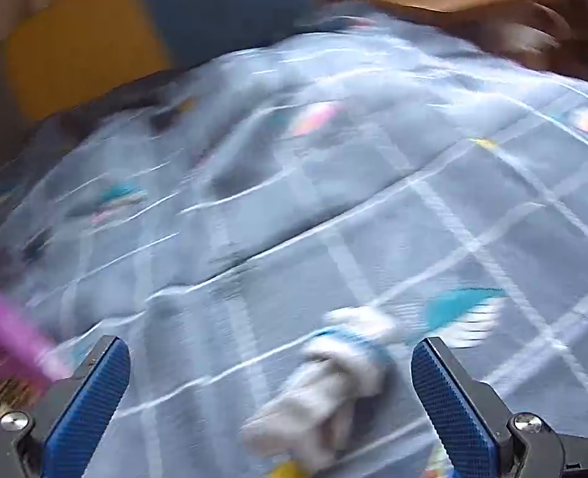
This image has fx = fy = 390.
From the viewpoint of this photo, the point at 534,85 is 18.1 in away.
Along the camera's viewing axis, the point at 395,443 is 9.0 in out.
In the real scene, the grey checked bedspread located at 401,198 and the point at 442,183 are separated by 1.9 in, point to point.
Measured point to point, the point at 395,443 and the point at 534,85 are 20.0 in apart.
Comparing how far the grey checked bedspread located at 401,198 and the point at 352,99 are from the camera, the nearer is the grey checked bedspread located at 401,198.
From the camera's viewpoint, the closer of the point at 5,89 and the point at 442,183 is the point at 442,183.
The point at 459,337 appears at a camera distance of 10.5 in.
In this image, the depth of the point at 560,92 is roughly 16.7 in.
